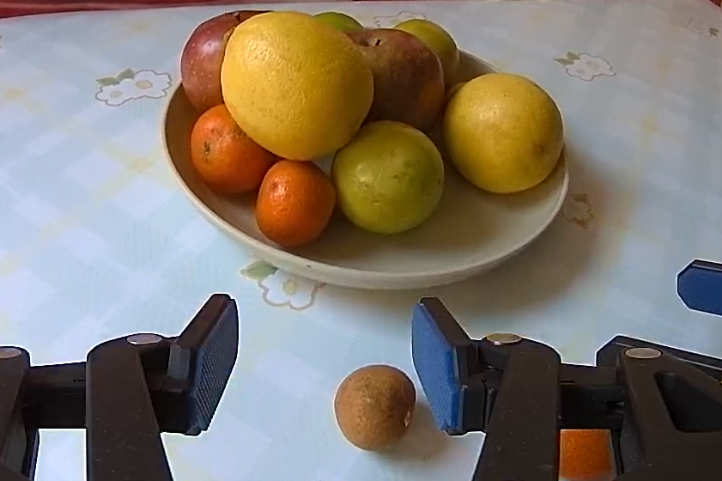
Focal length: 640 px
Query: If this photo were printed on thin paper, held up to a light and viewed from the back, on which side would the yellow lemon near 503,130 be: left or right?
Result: Left
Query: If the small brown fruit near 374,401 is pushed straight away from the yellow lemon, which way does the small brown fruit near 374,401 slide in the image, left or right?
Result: Left
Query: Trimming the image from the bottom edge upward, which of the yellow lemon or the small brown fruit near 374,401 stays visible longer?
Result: The yellow lemon
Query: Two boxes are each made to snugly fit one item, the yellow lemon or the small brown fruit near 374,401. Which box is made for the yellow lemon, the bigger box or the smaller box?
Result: The bigger box
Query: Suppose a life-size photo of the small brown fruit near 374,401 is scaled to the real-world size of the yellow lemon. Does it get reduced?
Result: No
